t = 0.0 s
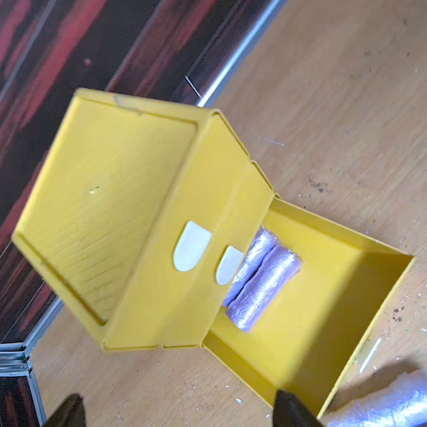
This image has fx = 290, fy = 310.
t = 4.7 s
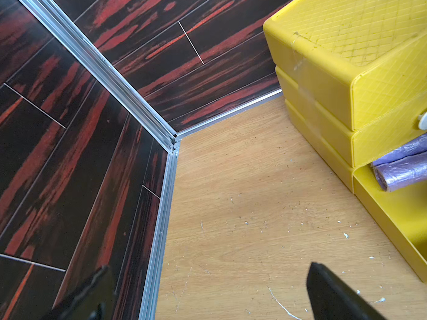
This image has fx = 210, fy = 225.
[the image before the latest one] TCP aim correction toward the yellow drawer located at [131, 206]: left: 1.3 inches / up: 0.3 inches
